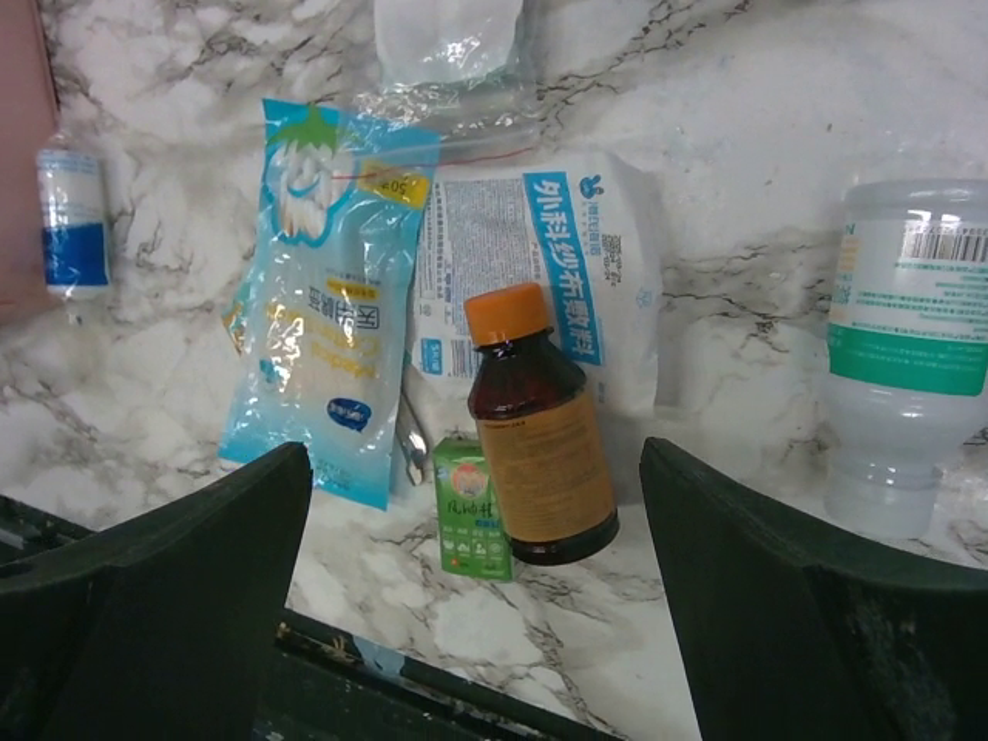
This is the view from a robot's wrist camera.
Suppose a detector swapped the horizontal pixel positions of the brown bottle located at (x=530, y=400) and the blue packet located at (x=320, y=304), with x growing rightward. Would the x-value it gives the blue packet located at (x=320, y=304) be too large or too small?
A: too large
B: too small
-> A
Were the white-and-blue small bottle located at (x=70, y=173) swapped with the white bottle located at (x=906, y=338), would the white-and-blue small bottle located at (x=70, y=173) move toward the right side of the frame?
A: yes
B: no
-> A
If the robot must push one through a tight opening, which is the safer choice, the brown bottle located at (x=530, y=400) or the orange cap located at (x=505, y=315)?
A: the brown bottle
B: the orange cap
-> B
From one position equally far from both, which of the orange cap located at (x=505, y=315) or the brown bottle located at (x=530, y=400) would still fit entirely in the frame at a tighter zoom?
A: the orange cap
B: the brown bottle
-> A
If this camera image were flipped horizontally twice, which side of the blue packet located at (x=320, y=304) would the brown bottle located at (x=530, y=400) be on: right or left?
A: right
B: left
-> A
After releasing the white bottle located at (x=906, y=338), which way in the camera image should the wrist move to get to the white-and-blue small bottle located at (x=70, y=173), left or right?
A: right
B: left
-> B
